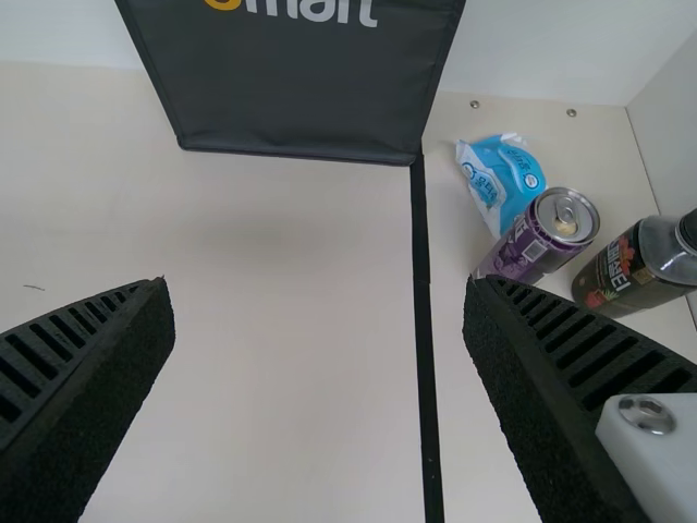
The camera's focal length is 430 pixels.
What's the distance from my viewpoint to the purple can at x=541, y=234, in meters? The image puts the purple can at x=541, y=234 at a depth of 0.340 metres.
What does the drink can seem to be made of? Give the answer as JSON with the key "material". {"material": "metal"}
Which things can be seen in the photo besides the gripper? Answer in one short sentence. There is a blue and white packet, a purple can, a dark bottle with a black cap, a dark panel with lettering and a black strip on a pale surface.
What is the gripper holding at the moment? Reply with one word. Nothing
